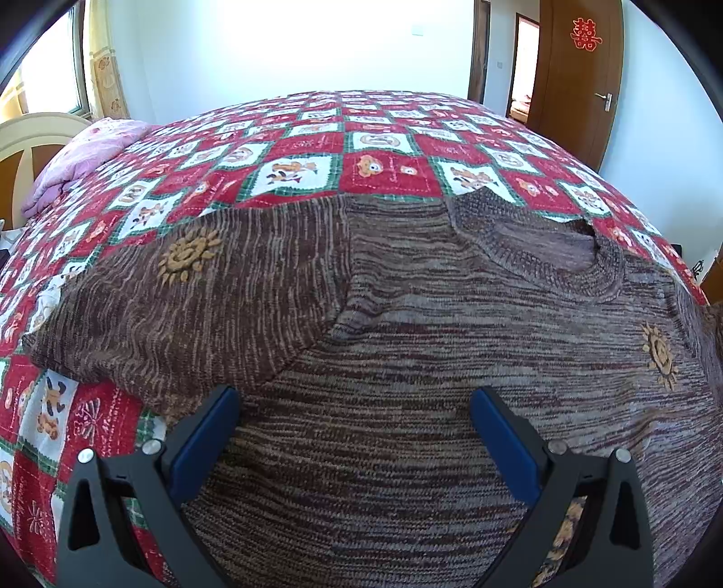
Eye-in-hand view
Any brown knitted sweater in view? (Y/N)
Y
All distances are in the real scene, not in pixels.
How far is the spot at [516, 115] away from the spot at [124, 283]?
about 450.0 centimeters
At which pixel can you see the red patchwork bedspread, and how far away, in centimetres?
[316, 158], 26.8 centimeters
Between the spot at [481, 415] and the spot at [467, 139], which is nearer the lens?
the spot at [481, 415]
